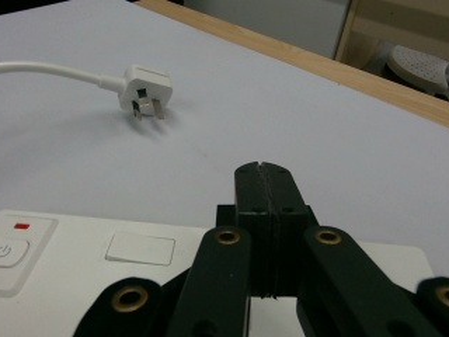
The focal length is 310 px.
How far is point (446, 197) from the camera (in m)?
0.208
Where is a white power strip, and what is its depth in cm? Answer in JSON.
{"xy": [30, 277], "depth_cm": 12.7}
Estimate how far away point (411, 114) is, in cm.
28.0
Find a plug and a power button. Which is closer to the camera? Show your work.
Plug: at (146, 93), depth ≈ 23.4 cm
Power button: at (3, 252), depth ≈ 13.3 cm
Comparison: 13.3 < 23.4
Closer to the camera: power button
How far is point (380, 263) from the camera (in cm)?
14.2
